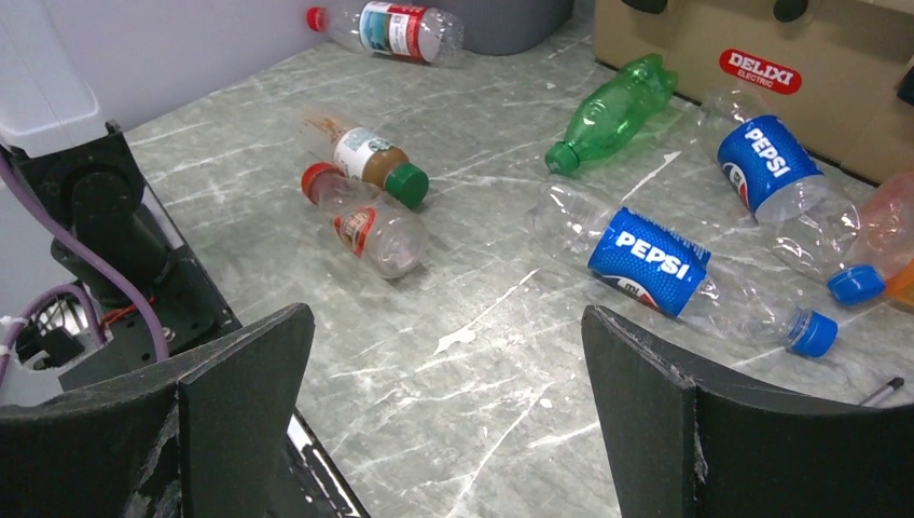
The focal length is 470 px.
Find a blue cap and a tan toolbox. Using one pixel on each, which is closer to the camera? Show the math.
Blue cap: pixel (858, 285), depth ≈ 33.3 cm
Tan toolbox: pixel (827, 62), depth ≈ 39.7 cm
Comparison: 33.3 < 39.7
Closer to the camera: blue cap
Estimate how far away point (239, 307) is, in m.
0.40
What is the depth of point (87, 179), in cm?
31.2
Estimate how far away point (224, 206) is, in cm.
47.8
